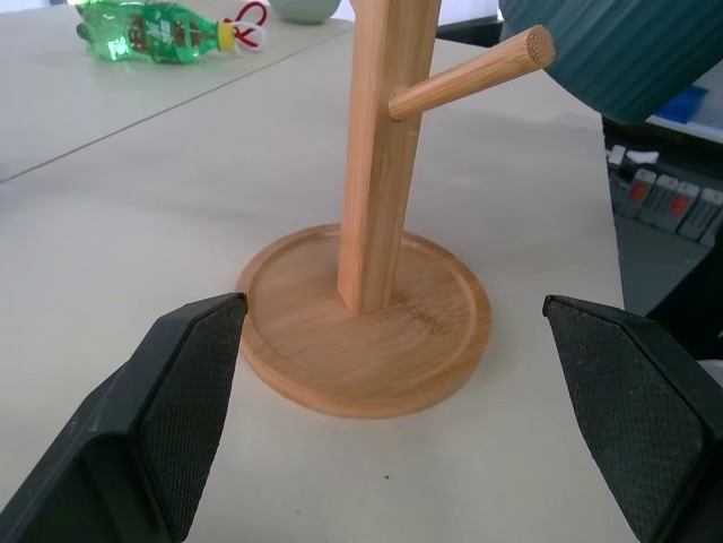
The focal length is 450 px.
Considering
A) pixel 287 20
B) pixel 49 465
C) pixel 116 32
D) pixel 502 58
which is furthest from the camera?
pixel 287 20

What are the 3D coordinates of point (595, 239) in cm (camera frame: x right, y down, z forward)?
(16.2, -2.3, 30.7)

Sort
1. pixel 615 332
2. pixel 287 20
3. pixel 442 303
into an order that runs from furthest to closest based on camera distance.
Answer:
pixel 287 20 > pixel 442 303 > pixel 615 332

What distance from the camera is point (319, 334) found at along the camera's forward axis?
7.80 inches

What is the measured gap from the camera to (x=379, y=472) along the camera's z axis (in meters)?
0.165

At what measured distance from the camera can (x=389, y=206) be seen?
17.6 cm

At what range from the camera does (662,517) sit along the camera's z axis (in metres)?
0.064

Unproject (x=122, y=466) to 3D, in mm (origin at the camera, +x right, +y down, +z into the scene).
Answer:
(-31, 25, 57)

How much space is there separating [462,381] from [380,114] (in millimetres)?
116

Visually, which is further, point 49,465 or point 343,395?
point 343,395

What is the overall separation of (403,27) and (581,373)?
10.9 cm

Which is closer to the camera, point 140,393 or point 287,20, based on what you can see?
point 140,393

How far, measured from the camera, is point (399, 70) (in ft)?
0.464

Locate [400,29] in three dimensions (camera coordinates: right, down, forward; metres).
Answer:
(0.012, -0.074, 0.134)

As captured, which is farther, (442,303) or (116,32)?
(116,32)

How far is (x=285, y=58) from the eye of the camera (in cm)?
54.6

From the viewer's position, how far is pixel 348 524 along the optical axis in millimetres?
148

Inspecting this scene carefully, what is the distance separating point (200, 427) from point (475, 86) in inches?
3.90

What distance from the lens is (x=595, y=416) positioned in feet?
0.274

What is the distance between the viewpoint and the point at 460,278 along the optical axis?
0.772 ft

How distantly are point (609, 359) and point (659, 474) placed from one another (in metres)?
0.020

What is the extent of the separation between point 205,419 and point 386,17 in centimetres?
11.9
